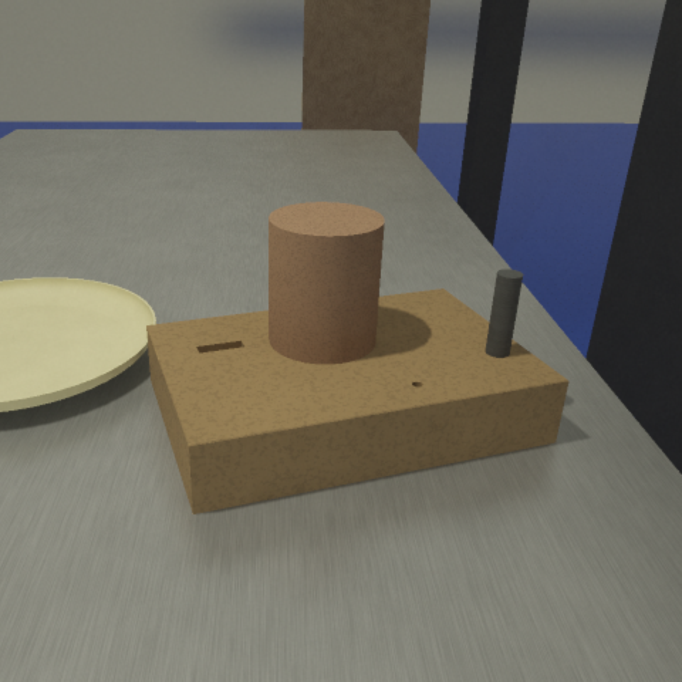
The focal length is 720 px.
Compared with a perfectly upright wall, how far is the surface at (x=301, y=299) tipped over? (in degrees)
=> about 0 deg
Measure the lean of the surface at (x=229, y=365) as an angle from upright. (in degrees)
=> about 90 deg
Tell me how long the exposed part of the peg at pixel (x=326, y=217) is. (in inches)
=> about 2.5 inches
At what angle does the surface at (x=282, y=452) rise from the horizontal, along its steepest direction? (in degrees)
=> about 90 deg
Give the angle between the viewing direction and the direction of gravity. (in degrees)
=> about 63 deg
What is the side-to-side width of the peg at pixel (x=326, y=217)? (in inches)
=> about 2.1 inches
